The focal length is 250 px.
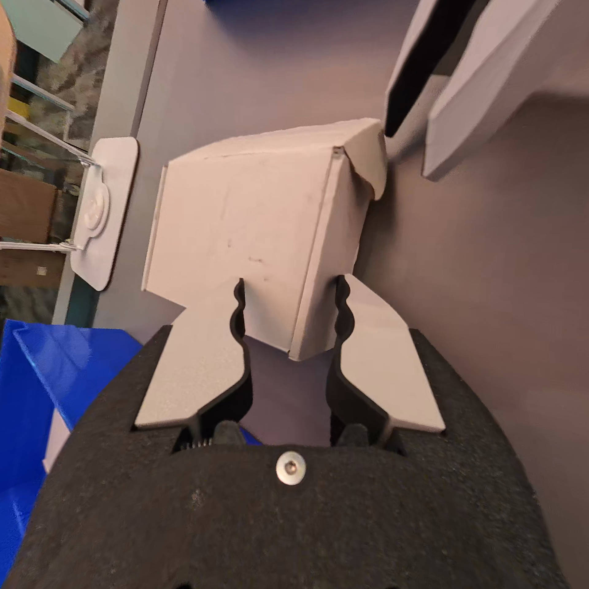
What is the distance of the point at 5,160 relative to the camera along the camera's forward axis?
3.573 metres

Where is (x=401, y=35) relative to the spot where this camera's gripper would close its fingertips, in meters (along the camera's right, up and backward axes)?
(0.070, 0.160, -0.016)

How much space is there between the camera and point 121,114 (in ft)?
1.246

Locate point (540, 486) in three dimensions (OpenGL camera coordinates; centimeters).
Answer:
(11.1, -8.6, -11.1)

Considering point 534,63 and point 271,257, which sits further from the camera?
point 271,257

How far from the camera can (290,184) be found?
5.02 inches

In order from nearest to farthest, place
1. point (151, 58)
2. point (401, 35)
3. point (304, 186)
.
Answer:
1. point (304, 186)
2. point (401, 35)
3. point (151, 58)

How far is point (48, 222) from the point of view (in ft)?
7.385

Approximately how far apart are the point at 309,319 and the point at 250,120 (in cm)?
20.9

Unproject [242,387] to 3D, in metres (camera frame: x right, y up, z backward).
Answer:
(-0.015, -0.026, -0.070)

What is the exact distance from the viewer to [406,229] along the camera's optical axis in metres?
0.150

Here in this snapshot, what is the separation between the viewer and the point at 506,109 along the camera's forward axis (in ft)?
0.244

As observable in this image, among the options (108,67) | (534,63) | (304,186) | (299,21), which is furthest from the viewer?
(108,67)

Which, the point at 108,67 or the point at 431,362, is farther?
the point at 108,67

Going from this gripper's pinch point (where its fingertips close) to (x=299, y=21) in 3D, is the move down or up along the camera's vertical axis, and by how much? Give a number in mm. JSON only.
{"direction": "up", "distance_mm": 219}

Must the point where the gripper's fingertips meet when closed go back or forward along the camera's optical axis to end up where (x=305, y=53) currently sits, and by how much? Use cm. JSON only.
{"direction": "forward", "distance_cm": 5.6}

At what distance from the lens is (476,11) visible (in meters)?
0.109

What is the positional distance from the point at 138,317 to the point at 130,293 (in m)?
0.039

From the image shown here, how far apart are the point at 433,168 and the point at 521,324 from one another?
0.288ft

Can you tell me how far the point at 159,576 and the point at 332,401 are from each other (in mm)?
51

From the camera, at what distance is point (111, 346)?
0.265 meters

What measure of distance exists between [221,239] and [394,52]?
16.6 cm

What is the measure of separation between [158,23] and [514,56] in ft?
1.558

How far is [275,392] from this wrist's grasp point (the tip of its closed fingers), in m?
0.098

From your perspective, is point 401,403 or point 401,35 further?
point 401,35

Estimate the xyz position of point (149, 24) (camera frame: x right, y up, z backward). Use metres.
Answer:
(-0.206, 0.384, -0.351)

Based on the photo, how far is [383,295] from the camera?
15.4 cm
